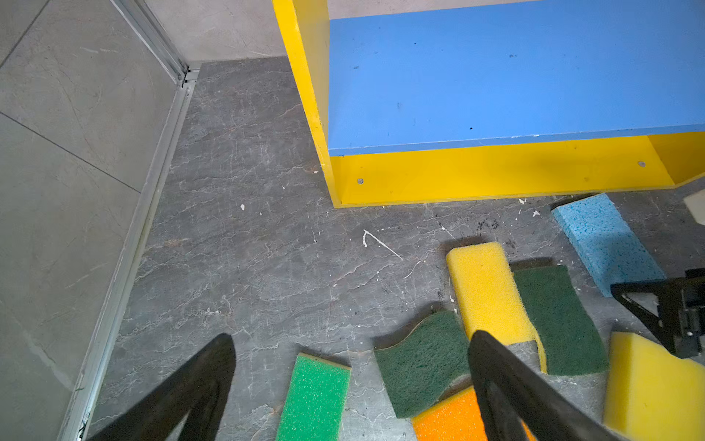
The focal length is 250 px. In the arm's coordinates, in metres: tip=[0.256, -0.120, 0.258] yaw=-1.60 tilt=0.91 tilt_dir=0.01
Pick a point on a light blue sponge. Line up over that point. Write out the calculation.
Light blue sponge: at (618, 261)
Spot straight below the gripper: (360, 340)
Gap right in the image ~ 0.340 m
Gap up in the image ~ 0.083 m
Image right, in the arm's axes = (cos(yaw), sin(yaw)) = (cos(-1.60), sin(-1.60)) = (-0.029, -1.000)
Image up, in the arm's axes = (-sin(yaw), cos(yaw)) = (1.000, -0.029)
Move = gap right * image right + gap up * image up = 0.340 * (-0.029, -1.000) + 0.083 * (1.000, -0.029) = (0.073, -0.342) m
Target = tip + move = (0.256, -0.120) + (0.073, -0.342) = (0.329, -0.462) m
Distance to move = sqrt(0.073**2 + (-0.342)**2) = 0.350 m
Lined up before the move (within 0.02 m)? 0.350 >= 0.02, so no
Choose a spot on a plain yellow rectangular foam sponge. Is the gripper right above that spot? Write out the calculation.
Plain yellow rectangular foam sponge: at (490, 305)
Spot straight below the gripper: (360, 340)
Gap right in the image ~ 0.161 m
Gap up in the image ~ 0.034 m
Image right, in the arm's axes = (cos(yaw), sin(yaw)) = (cos(-1.60), sin(-1.60)) = (-0.029, -1.000)
Image up, in the arm's axes = (-sin(yaw), cos(yaw)) = (1.000, -0.029)
Move = gap right * image right + gap up * image up = 0.161 * (-0.029, -1.000) + 0.034 * (1.000, -0.029) = (0.029, -0.162) m
Target = tip + move = (0.256, -0.120) + (0.029, -0.162) = (0.285, -0.282) m
Distance to move = sqrt(0.029**2 + (-0.162)**2) = 0.165 m
Lined up (within 0.02 m)? 0.165 >= 0.02, so no
